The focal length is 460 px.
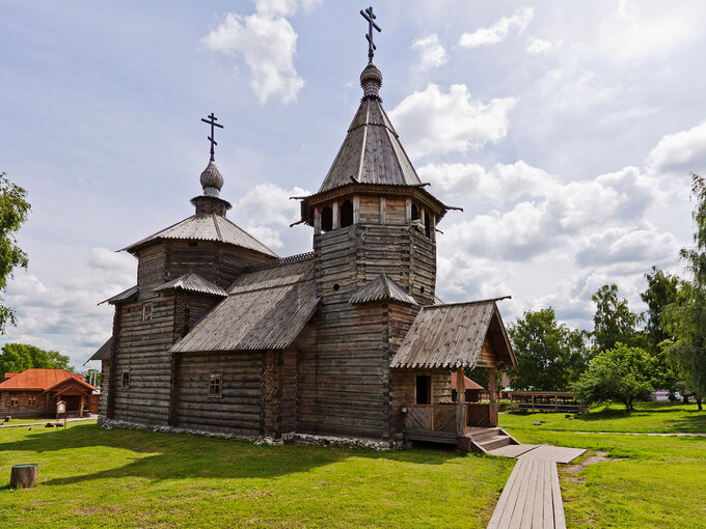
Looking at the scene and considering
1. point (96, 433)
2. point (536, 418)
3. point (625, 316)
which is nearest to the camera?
point (96, 433)

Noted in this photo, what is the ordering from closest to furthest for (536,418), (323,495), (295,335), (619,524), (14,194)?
(619,524)
(323,495)
(14,194)
(295,335)
(536,418)

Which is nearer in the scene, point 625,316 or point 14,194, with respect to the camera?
point 14,194

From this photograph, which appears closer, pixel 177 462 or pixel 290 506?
pixel 290 506

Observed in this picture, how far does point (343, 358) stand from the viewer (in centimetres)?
1791

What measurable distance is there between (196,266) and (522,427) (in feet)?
66.2

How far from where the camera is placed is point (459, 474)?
39.0 ft

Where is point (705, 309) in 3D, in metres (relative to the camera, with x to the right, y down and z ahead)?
(4.71, 0.60, 6.09)

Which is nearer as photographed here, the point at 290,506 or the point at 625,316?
the point at 290,506

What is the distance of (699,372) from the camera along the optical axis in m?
13.2

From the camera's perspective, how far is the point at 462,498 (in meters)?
9.55

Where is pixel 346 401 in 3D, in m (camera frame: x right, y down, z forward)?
(-0.25, 5.18, 17.49)

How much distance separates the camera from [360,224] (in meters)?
18.7

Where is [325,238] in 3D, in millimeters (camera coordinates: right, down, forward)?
(-1169, -1131, 19843)

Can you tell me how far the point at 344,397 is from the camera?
1760cm

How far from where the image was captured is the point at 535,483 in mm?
10710

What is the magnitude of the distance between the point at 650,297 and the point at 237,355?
42.8m

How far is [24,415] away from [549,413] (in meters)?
42.2

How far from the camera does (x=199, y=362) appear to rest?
851 inches

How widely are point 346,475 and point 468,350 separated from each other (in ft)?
18.7

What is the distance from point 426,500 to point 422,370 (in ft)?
27.7

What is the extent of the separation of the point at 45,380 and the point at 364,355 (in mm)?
35156

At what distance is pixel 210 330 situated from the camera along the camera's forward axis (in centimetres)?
2187
